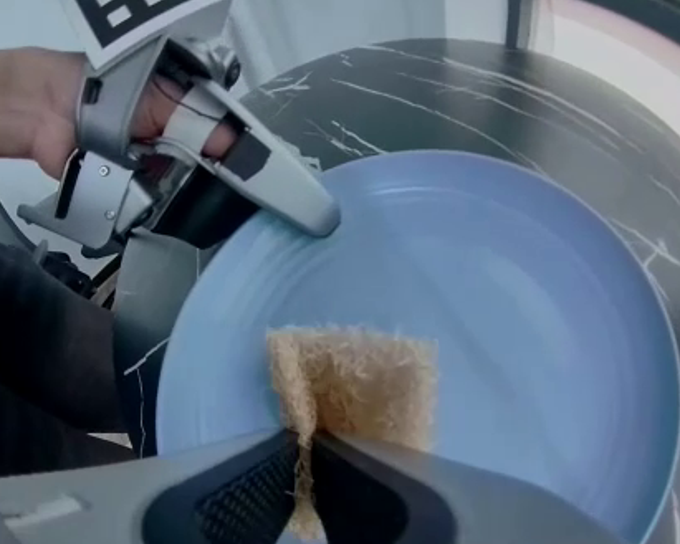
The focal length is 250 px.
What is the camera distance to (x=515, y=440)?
89 mm

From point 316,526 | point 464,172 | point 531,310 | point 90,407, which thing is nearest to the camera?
point 316,526

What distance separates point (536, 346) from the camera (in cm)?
10.6

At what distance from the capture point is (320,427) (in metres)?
0.10

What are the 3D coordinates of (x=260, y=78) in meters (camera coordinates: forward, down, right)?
(0.856, -0.789, -0.294)

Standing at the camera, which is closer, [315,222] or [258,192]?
[258,192]

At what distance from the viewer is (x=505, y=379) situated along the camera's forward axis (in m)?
0.10

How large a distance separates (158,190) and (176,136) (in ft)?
0.11

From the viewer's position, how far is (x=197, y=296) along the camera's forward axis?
122 mm

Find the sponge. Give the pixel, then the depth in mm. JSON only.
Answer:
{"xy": [361, 384], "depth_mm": 102}

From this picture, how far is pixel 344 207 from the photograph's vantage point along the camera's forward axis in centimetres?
16.1

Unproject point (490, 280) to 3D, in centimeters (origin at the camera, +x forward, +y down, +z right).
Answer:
(12.9, 0.3, 8.3)

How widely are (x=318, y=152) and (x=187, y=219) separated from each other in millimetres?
143

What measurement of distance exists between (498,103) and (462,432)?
0.32m

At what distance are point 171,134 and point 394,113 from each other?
23.1 cm

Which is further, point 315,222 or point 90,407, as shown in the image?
point 90,407

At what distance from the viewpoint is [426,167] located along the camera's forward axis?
0.15 metres

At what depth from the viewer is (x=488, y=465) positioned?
8.6 centimetres
